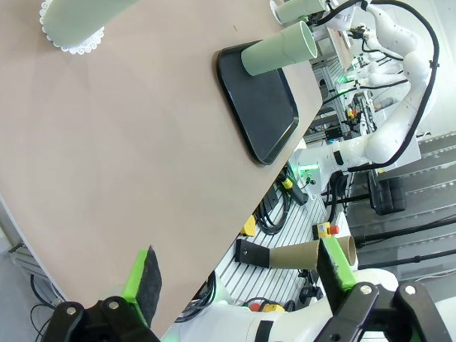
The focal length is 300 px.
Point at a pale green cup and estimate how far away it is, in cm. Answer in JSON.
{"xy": [292, 46], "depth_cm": 58.2}
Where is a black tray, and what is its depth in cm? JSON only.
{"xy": [262, 102], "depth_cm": 70.6}
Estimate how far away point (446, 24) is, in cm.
342.4
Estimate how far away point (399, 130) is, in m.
0.97
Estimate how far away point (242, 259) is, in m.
0.72
